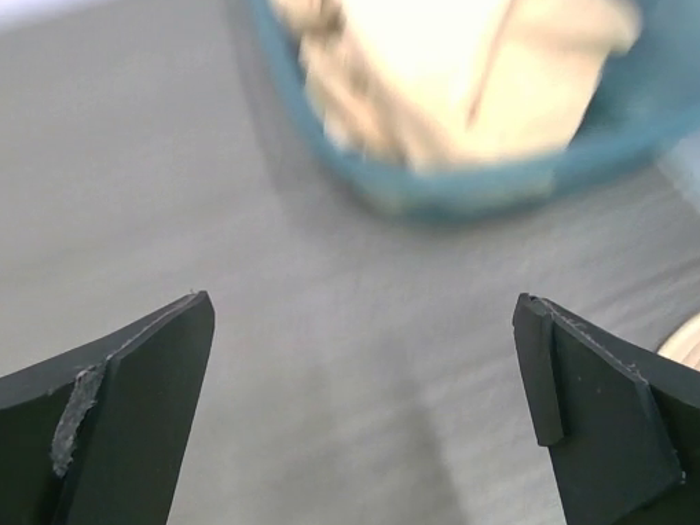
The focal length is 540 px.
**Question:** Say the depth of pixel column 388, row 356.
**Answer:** Approximately 10.6 inches

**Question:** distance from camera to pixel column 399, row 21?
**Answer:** Approximately 11.1 inches

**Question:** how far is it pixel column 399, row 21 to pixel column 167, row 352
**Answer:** Approximately 9.1 inches

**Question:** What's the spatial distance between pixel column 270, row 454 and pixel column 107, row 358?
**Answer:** Approximately 6.7 inches

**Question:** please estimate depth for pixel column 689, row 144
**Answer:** Approximately 12.3 inches

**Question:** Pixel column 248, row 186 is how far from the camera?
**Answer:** Approximately 13.1 inches

